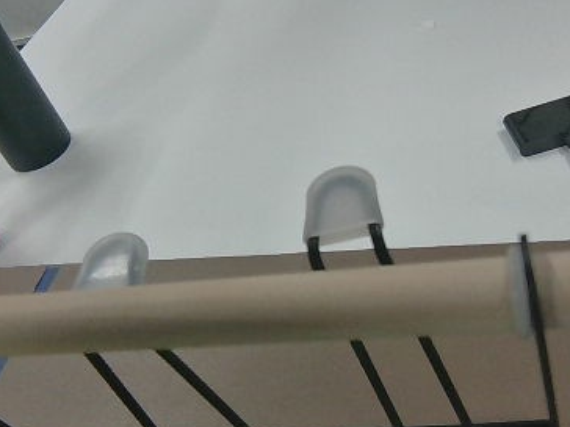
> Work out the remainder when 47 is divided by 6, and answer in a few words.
The remainder is 5
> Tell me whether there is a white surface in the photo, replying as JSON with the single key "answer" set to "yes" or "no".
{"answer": "yes"}
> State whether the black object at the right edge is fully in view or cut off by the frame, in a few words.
Cut off by the frame
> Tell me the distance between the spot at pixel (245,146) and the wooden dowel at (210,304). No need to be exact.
55 centimetres
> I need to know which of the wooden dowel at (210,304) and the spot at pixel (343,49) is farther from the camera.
The spot at pixel (343,49)
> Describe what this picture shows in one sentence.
A beige rod runs across the view in front of translucent caps on dark prongs, with a white surface beyond it holding a dark cylinder on the left and a black rectangular object on the right.
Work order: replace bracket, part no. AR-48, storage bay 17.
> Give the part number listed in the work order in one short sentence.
The part number is AR-48.
